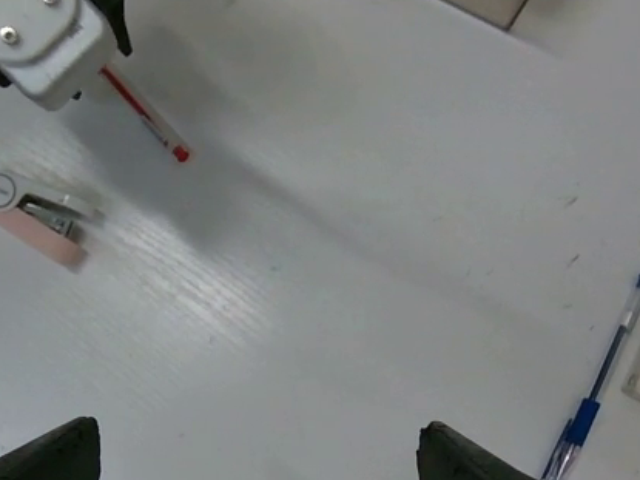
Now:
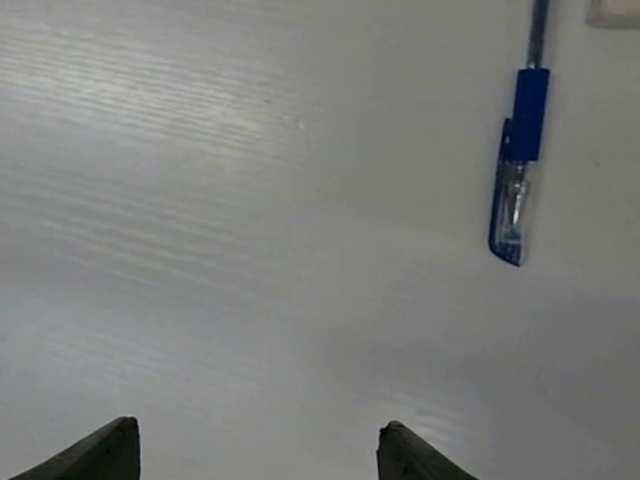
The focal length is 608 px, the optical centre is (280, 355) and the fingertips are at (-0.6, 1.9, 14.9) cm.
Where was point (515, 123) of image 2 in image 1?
[575, 423]
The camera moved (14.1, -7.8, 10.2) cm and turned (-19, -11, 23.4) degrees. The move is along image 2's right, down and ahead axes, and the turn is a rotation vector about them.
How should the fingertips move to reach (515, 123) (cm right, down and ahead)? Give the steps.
Match in image 1: (575, 423)
Lens distortion: small
Corrected for the turn = (575, 423) rotated by (19, 11, -23.4) degrees = (715, 44)
Disparity in x = 715 − 515 = 200 px
Pixels from centre = 715 − 280 = 435 px
Depth = (focal length × move right − pixels from centre × move ahead) ÷ disparity = (608 × 14.1 − 435 × 10.2) ÷ 200 = (8572.8 − 4437) ÷ 200 = 4135.8 ÷ 200 = 20.7 cm
Right of the camera = (x − centre x) × depth ÷ focal length = (515 − 280) × 20.7 ÷ 608 = 8.0 cm
Down from the camera = (y − centre y) × depth ÷ focal length = (123 − 355) × 20.7 ÷ 608 = -7.9 cm
From the fingertips = (right, down, depth) − fingertips = (8.0, -7.9, 20.7) − (-0.6, 1.9, 14.9) = (8.6, -9.8, 5.8) cm
Between the fingers? no
